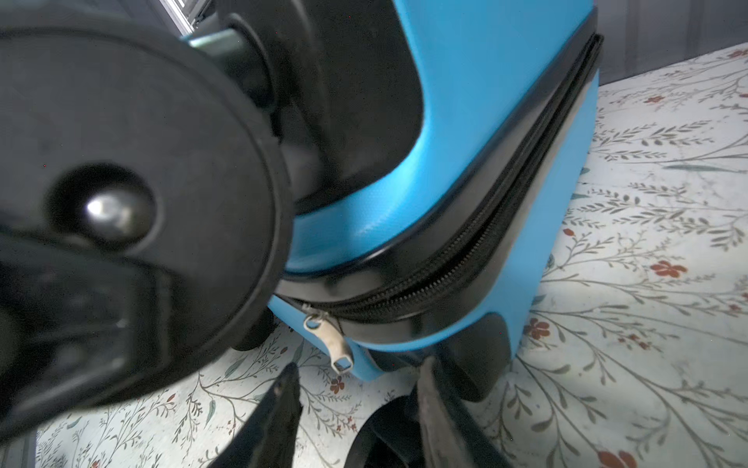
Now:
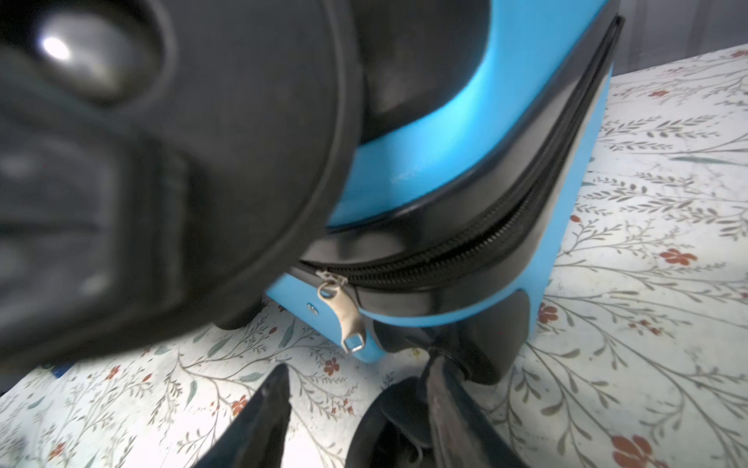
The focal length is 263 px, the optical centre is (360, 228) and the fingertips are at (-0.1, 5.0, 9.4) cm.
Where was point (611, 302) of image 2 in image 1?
[601, 317]
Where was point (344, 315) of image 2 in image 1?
[330, 342]
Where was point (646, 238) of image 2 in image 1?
[637, 250]
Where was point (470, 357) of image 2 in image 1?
[453, 376]
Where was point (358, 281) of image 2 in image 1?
[338, 313]
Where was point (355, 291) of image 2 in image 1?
[337, 322]
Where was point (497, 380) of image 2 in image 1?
[482, 397]
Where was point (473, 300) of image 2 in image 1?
[444, 325]
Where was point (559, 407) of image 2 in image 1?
[549, 423]
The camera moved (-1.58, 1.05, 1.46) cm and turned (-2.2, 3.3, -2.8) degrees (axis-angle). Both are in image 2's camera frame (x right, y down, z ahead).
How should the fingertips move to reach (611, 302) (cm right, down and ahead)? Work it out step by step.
In image 1: (601, 317)
Lens distortion: small
With the camera's turn undone = (601, 317) rotated by (2.2, -3.3, 2.8) degrees = (568, 312)
Disparity in x = 568 - 611 = -43 px
Pixels from centre = 568 - 360 = 208 px
Depth = (focal length * move right - pixels from centre * move ahead) / disparity = (263 * (-1.58) - 208 * 1.46) / (-43) = (-415.54 - 303.68) / (-43) = -719.22 / (-43) = 16.7 cm
Right of the camera ~ 16.0 cm
Down from the camera ~ 4.4 cm
Offset = (right, down, depth) - fingertips = (16.0, 4.4, 16.7) - (-0.1, 5.0, 9.4) = (16.1, -0.6, 7.3) cm
Between the fingers? no
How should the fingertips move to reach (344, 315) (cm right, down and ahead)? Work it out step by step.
In image 1: (330, 342)
Lens distortion: small
With the camera's turn undone = (330, 342) rotated by (2.2, -3.3, 2.8) degrees = (310, 329)
Disparity in x = 310 - 344 = -34 px
Pixels from centre = 310 - 360 = -50 px
Depth = (focal length * move right - pixels from centre * move ahead) / disparity = (263 * (-1.58) - (-50) * 1.46) / (-34) = (-415.54 - (-73)) / (-34) = -342.54 / (-34) = 10.1 cm
Right of the camera ~ -0.6 cm
Down from the camera ~ 3.1 cm
Offset = (right, down, depth) - fingertips = (-0.6, 3.1, 10.1) - (-0.1, 5.0, 9.4) = (-0.5, -1.9, 0.7) cm
Between the fingers? maybe
